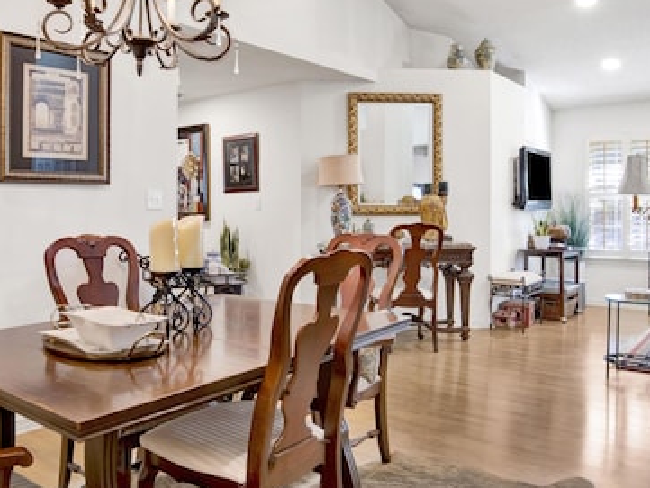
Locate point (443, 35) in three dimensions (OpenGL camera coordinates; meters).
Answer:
(1.15, 2.09, -6.29)

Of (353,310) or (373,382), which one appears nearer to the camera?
(353,310)

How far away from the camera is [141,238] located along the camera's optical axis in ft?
11.3

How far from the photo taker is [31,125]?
2836 mm

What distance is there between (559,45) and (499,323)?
2.76 metres

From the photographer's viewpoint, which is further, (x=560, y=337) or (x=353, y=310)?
(x=560, y=337)

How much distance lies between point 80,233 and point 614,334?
4.89 meters

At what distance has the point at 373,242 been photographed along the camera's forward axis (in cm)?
269

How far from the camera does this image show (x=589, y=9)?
5597 millimetres

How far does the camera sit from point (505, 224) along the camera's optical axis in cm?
639

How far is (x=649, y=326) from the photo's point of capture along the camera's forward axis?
6.33m

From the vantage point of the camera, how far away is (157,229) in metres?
1.70

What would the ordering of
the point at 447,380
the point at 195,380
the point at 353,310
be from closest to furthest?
the point at 195,380 → the point at 353,310 → the point at 447,380

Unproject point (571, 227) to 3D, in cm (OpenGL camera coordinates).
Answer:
(293, 21, -800)

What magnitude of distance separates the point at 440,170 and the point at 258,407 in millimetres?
4689

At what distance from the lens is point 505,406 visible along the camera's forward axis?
363 centimetres

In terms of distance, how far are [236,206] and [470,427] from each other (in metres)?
3.35

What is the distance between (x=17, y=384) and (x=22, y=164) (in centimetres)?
182

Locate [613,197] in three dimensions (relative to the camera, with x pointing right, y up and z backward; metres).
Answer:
(3.42, 0.58, -8.06)

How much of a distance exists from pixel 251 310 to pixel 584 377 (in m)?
2.84

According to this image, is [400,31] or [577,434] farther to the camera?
[400,31]

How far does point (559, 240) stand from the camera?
712 centimetres

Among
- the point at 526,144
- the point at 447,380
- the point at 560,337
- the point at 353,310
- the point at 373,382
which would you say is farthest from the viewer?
the point at 526,144
